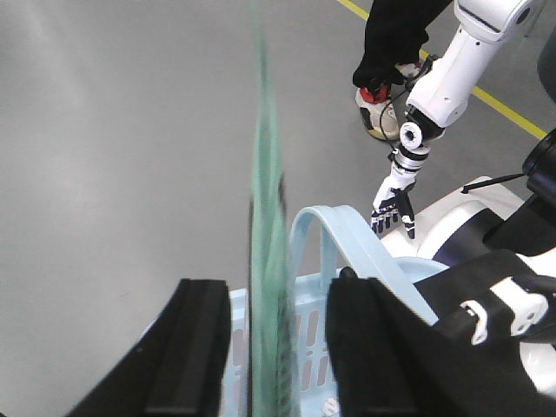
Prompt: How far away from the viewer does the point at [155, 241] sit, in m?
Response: 1.285 m

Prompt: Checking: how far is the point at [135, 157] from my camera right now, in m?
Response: 1.494 m

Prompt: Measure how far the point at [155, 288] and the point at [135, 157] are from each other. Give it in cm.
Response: 52.0 cm

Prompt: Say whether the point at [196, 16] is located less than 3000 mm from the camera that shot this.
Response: yep

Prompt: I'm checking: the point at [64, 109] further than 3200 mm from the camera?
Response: nope

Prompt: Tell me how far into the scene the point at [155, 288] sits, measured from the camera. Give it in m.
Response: 1.187 m

